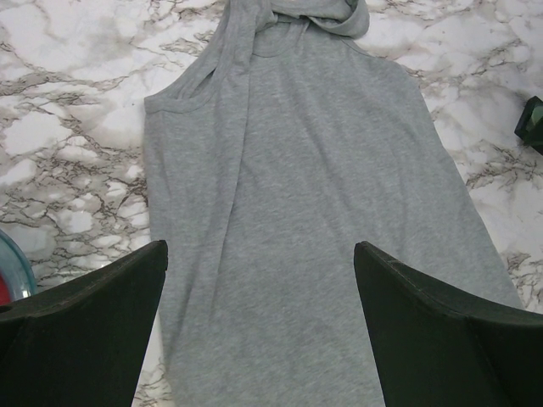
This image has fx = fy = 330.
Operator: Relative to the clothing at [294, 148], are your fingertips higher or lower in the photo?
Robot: Lower
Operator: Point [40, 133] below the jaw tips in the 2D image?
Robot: No
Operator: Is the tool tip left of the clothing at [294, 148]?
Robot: Yes
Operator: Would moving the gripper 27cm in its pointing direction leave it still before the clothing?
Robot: No
